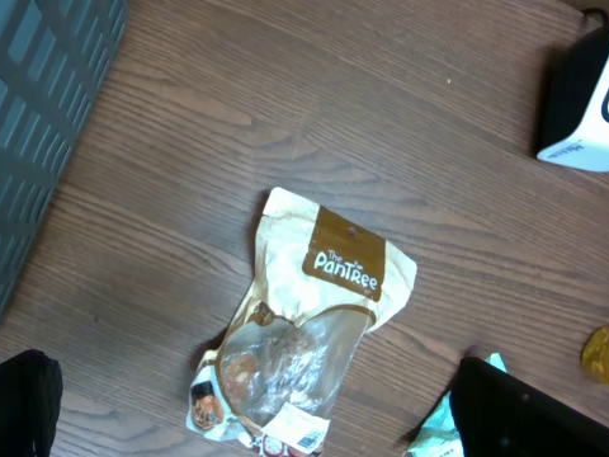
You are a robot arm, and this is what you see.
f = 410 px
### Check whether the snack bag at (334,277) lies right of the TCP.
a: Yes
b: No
a

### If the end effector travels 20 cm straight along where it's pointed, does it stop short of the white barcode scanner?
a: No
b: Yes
b

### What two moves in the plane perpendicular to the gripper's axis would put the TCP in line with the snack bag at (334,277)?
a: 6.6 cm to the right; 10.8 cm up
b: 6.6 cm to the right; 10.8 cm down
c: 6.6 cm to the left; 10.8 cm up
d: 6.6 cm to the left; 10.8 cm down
b

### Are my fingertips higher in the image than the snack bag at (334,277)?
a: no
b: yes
a

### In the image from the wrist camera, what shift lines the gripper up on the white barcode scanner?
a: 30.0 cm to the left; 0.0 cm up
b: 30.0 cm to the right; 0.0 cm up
b

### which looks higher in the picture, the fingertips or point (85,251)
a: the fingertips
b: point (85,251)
b

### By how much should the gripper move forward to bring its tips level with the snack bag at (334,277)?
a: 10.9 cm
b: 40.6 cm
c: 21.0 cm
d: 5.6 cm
c

